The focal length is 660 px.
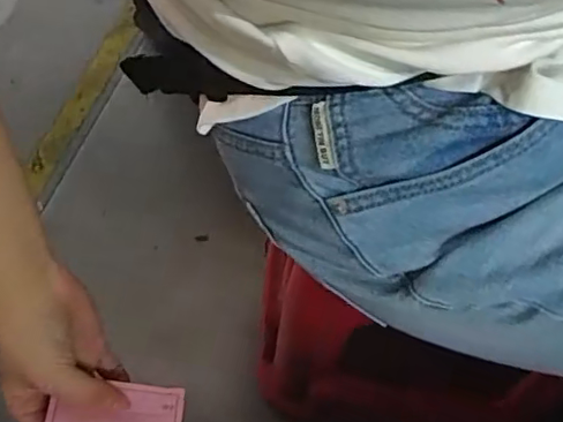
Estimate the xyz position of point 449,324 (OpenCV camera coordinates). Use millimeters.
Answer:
(92, 62, 363)

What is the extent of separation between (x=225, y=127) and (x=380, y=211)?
0.311 ft

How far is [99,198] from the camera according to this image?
1.025m

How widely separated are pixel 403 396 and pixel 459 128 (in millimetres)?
584

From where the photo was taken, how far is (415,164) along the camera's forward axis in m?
0.302

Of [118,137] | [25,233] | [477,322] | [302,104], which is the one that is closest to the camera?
[302,104]

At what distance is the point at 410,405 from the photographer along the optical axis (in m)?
0.814

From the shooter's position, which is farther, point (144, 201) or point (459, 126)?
point (144, 201)

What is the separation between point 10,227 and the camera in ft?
1.289

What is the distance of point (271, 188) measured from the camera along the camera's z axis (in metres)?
0.347

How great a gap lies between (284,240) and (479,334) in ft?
0.387

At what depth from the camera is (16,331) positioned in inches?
15.47

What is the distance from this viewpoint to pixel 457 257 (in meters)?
0.327

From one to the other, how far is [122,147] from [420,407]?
59.9cm

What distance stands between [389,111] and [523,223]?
3.32 inches

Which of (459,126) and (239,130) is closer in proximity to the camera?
(459,126)

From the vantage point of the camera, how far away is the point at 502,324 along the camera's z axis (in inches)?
13.86

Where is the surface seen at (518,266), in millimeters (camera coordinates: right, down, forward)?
(113, 27, 319)

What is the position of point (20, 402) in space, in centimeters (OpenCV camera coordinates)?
(-16.5, 12.1, 40.9)

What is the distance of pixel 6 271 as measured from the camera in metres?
0.390

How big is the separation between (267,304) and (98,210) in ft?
1.242

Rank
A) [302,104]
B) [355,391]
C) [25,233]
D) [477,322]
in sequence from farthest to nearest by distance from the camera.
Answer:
[355,391] > [25,233] > [477,322] > [302,104]

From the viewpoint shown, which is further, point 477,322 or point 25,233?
point 25,233
